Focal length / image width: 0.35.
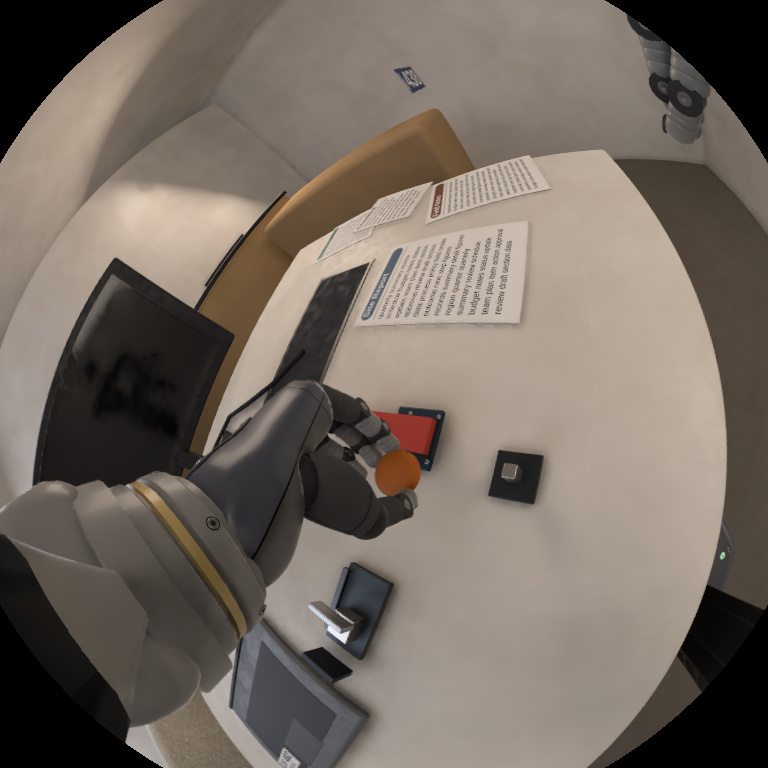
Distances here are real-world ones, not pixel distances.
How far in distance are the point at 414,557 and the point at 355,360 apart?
39.5 centimetres

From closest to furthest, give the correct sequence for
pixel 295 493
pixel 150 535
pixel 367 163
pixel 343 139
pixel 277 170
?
pixel 150 535, pixel 295 493, pixel 367 163, pixel 343 139, pixel 277 170

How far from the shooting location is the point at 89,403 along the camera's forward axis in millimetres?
396

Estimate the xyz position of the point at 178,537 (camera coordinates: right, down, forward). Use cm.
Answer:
(-4.7, 3.5, 4.1)

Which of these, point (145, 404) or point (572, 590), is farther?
point (145, 404)

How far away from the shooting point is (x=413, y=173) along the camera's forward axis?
3.014 feet

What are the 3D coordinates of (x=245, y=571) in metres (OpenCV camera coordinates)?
(-0.035, 0.047, 0.049)

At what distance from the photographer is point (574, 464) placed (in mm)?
247

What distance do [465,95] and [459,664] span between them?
9.558ft

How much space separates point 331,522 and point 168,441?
791 mm

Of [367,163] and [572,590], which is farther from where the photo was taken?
[367,163]

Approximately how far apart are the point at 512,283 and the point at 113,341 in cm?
95.7

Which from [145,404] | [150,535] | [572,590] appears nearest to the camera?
[150,535]

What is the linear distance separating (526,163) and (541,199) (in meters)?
0.25

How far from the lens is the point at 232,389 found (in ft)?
3.20

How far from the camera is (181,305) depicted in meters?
0.61

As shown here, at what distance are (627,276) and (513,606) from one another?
19.36 inches

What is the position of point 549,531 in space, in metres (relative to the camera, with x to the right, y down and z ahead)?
(0.189, 0.168, 0.231)

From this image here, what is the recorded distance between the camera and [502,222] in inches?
18.90

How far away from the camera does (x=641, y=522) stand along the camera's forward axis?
0.17 meters

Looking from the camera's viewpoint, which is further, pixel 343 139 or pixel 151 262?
pixel 343 139

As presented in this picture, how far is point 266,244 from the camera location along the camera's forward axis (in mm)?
1672

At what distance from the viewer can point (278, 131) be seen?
1.77m
